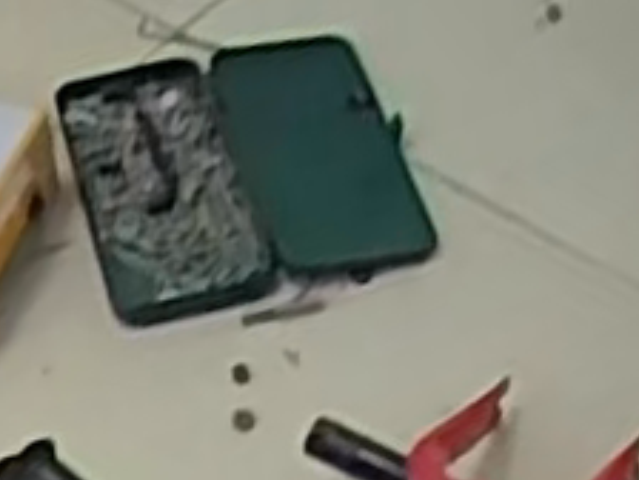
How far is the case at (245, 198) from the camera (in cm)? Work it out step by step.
Opposite edges: (80, 205), (402, 134)
Actual span ≈ 25.2 cm
Span in the image = √((402 - 80)² + (205 - 134)²) = 330 px
Focal length ≈ 1830 px
Depth = focal length · actual span / span in the image = 1830 · 25.2 / 330 = 139.7 cm
